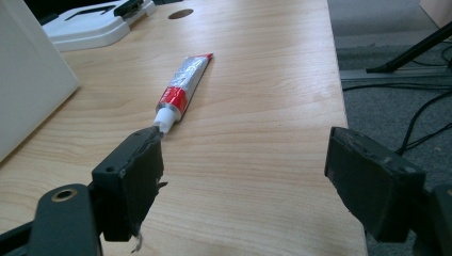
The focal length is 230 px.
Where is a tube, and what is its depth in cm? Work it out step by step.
Location: (183, 84)
Endpoints: (169, 84), (192, 95)
Size in the image = √((192 - 169)² + (95 - 84)²) = 25 px
Actual size ≈ 2.2 cm
Distance from the camera = focal length × actual size / size in the image = 230 × 2.2 / 25 = 20.2 cm
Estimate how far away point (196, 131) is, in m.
0.184
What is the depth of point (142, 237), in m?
0.129
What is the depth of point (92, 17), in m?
0.438
